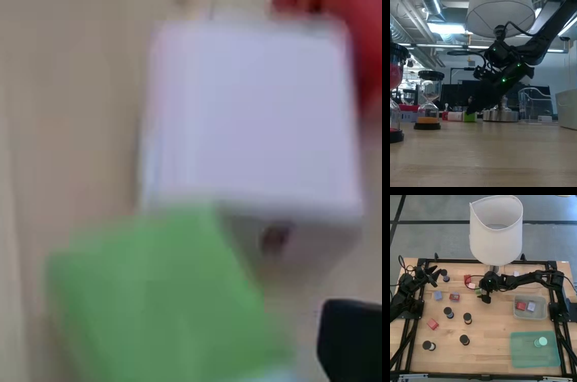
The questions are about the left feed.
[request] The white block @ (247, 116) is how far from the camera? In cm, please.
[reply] ~13.1 centimetres
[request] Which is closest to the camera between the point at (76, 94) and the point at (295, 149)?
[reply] The point at (295, 149)
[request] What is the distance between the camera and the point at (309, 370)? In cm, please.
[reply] ~13.6 centimetres
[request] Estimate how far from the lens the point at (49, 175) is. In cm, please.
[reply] ~14.6 centimetres
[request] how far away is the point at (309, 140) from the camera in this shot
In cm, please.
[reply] ~13.1 centimetres
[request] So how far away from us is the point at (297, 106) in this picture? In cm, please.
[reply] ~13.4 centimetres
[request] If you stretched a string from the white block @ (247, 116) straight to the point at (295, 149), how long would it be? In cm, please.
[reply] ~1.1 centimetres
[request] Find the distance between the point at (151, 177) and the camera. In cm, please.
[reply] ~12.3 centimetres
